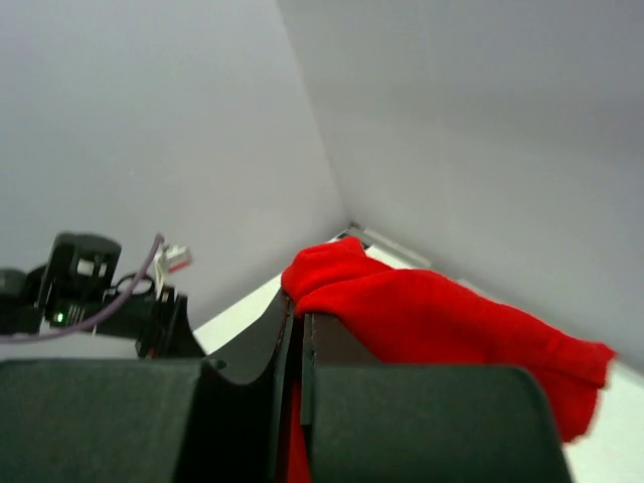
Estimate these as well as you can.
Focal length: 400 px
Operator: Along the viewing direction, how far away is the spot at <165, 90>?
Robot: 29.2 in
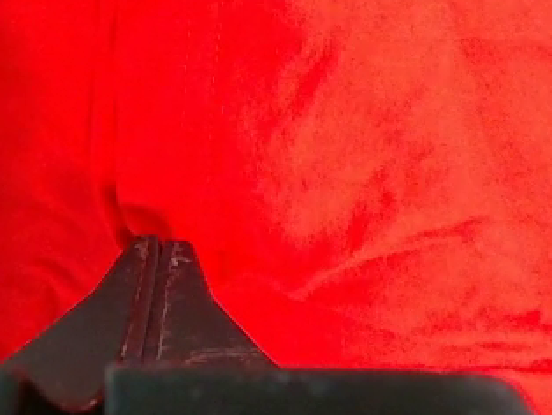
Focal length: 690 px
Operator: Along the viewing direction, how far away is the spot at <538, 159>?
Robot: 7.2 in
